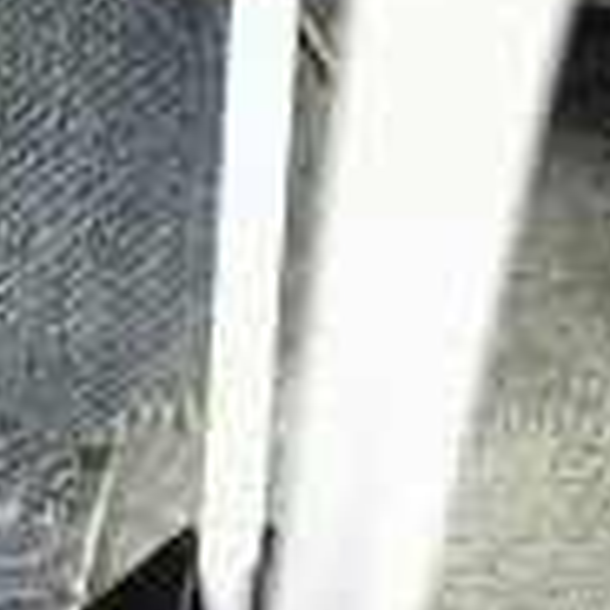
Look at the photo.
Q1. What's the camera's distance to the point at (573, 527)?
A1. 28.9cm.

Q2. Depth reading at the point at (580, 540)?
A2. 28.9cm.

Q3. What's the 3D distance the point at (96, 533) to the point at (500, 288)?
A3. 8.3cm.

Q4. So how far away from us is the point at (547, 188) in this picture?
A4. 29.6cm.

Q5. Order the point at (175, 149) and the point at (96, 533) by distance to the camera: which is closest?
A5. The point at (175, 149).

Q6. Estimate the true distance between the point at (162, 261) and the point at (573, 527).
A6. 10.0cm.

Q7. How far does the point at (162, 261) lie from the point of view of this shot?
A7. 23.2cm.

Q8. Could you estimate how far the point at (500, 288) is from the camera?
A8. 28.3cm.

